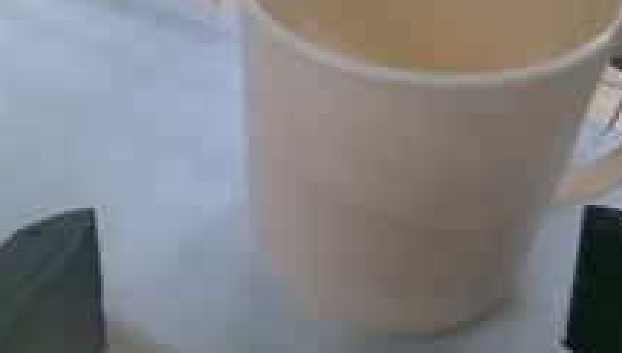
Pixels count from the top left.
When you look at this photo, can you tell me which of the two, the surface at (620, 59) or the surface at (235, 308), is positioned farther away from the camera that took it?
The surface at (620, 59).
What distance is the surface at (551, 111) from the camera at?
12.2 cm.
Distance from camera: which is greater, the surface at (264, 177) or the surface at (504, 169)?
The surface at (264, 177).
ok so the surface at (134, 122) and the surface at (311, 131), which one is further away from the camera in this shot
The surface at (134, 122).
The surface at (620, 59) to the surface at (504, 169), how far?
20.4 cm.
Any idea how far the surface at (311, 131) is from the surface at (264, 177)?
2.9 cm.
